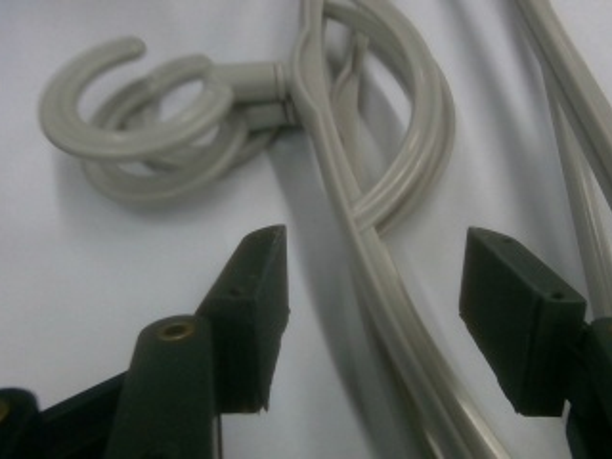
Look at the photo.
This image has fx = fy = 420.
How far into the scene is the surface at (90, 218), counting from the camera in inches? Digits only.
6.2
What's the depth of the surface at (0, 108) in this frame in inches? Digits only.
7.1
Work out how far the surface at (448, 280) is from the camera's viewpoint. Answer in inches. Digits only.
5.8
